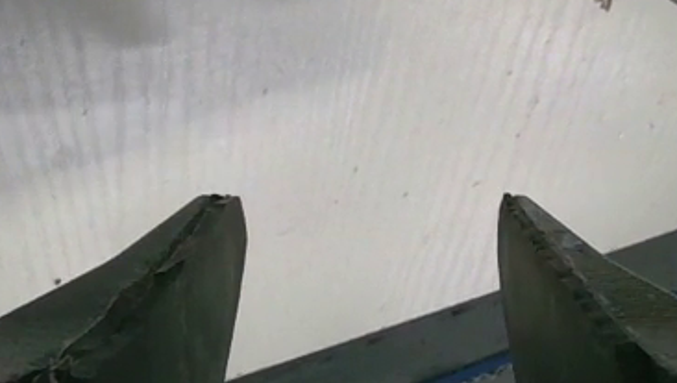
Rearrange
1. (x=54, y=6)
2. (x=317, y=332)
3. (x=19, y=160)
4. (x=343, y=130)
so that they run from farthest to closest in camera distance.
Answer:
(x=317, y=332) → (x=343, y=130) → (x=19, y=160) → (x=54, y=6)

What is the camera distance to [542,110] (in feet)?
0.75

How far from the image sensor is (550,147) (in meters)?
0.24

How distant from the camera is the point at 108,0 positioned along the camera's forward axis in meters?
0.14

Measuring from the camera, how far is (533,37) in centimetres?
20.4

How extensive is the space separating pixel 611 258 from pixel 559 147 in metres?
0.10

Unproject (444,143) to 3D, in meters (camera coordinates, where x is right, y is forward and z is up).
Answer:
(0.029, 0.219, 0.013)

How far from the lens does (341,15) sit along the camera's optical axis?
0.17 meters

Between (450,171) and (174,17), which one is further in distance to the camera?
(450,171)

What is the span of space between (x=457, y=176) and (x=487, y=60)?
43 millimetres

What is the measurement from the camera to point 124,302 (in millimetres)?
95

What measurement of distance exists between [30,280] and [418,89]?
0.10 meters

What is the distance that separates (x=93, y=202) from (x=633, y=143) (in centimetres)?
17.7

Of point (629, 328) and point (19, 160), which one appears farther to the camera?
point (19, 160)

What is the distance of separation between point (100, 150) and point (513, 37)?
0.340 ft

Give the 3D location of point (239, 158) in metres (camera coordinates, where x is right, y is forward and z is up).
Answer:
(-0.023, 0.188, 0.008)

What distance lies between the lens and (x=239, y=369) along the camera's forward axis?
253 millimetres

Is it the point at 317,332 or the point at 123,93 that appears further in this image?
the point at 317,332

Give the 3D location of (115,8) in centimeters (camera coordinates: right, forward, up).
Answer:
(-4.1, 14.6, 3.4)

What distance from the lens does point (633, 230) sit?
1.029 ft

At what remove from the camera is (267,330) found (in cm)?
24.5

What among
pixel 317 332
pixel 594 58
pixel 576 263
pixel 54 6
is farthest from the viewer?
pixel 317 332

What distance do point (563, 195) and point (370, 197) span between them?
0.268ft
